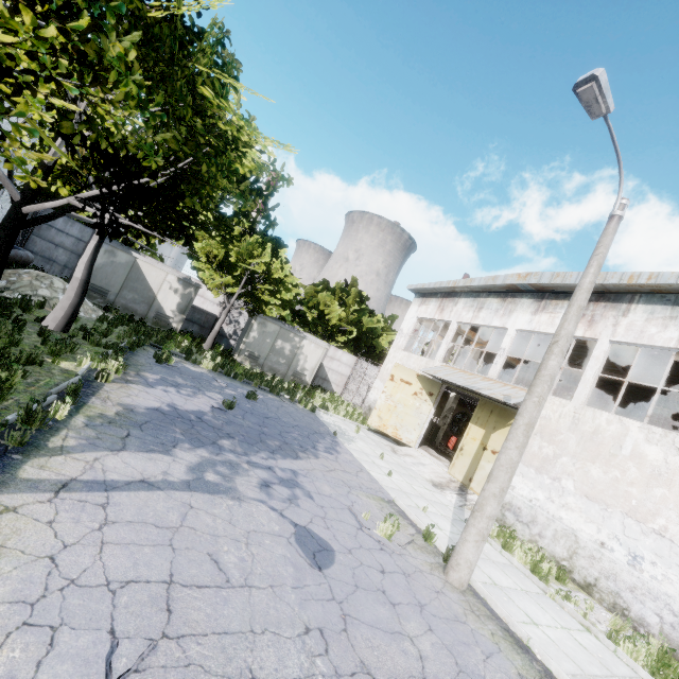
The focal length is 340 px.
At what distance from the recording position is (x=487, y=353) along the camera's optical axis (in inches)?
1105

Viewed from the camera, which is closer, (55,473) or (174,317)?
(55,473)

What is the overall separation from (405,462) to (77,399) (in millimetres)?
13268

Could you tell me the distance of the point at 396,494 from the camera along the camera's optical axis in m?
10.8

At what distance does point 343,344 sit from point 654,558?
21.9m

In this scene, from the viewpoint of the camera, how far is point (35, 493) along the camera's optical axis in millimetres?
4270

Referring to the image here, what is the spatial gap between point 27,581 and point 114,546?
0.89m

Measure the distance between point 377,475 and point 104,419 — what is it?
8.47 meters

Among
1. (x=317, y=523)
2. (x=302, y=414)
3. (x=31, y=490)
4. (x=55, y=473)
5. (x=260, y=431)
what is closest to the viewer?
(x=31, y=490)

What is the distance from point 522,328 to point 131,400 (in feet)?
51.8

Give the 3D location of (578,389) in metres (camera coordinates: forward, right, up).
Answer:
(12.68, 8.94, -1.88)

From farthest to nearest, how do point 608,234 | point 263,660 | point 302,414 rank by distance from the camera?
point 302,414 > point 608,234 > point 263,660

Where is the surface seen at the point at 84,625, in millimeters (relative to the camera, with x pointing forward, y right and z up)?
(3088, -2321, -2601)

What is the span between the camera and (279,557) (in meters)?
5.25

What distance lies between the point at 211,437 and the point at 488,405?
40.7 feet

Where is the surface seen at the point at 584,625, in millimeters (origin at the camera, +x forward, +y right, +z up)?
(7812, 5627, -6580)

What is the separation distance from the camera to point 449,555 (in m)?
7.70

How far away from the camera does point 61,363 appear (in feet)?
28.3

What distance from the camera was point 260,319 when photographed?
21.8m

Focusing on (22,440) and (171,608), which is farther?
(22,440)

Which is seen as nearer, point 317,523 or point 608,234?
point 317,523

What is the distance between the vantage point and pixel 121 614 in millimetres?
3328

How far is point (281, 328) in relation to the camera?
22.4 meters
